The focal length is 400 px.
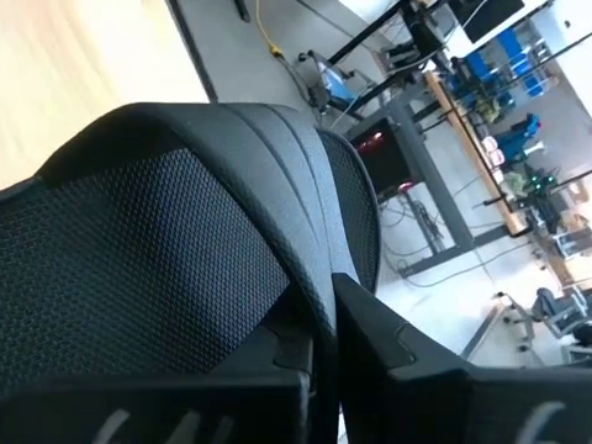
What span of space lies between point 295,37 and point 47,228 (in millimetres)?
3778

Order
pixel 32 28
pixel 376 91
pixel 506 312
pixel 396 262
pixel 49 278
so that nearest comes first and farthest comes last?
pixel 49 278 → pixel 32 28 → pixel 396 262 → pixel 376 91 → pixel 506 312

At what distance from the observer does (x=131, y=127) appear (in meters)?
0.10

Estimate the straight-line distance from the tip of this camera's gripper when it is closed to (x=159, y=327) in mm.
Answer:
50

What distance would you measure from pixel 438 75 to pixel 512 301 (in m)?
2.69

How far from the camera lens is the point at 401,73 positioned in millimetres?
3208

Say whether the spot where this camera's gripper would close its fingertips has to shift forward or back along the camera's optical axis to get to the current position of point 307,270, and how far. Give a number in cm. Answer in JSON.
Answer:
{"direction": "back", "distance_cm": 3.0}

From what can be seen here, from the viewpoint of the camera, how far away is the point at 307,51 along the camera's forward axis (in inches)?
141.31

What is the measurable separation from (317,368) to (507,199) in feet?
9.67

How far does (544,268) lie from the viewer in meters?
4.86

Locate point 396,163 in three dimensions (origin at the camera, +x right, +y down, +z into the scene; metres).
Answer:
(0.676, -0.395, 2.703)

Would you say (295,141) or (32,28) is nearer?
(295,141)

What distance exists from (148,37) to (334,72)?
10.877 feet

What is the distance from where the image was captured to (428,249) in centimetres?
322.8

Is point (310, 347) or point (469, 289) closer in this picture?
point (310, 347)

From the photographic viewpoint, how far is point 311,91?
3.23 metres

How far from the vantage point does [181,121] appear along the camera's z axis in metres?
0.08

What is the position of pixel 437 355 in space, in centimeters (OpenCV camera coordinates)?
(2.2, 2.1, 6.3)

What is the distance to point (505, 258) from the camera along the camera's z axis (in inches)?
185.77

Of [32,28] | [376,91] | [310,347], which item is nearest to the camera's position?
[310,347]

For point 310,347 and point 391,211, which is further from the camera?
point 391,211

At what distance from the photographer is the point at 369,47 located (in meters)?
4.31

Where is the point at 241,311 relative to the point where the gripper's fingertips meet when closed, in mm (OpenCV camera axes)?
(-26, 10, 19)

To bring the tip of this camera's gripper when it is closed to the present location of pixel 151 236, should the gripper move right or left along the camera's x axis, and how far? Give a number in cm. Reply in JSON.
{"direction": "left", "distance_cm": 5.1}

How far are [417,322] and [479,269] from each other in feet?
6.20

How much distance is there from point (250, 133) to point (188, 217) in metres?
0.04

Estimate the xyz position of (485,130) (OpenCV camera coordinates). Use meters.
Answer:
(1.325, -0.644, 2.810)
